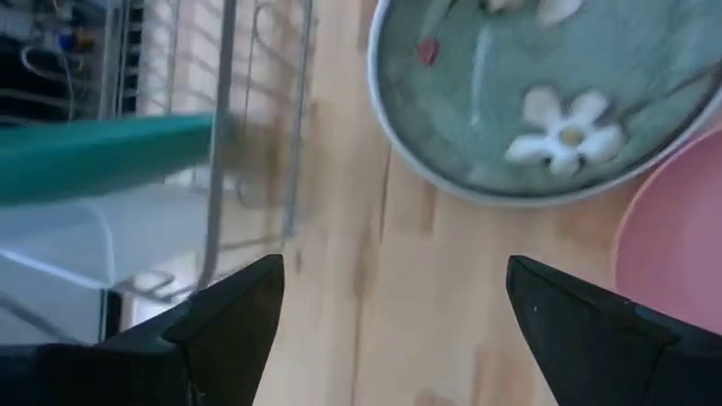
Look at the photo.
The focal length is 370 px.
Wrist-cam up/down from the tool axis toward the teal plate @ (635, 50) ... Up.
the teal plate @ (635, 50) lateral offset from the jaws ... 0.154 metres right.
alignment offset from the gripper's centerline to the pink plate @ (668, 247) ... 0.175 metres right and 0.044 metres down.
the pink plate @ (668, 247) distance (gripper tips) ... 0.208 metres.
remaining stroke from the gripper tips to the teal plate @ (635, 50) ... 0.143 metres.
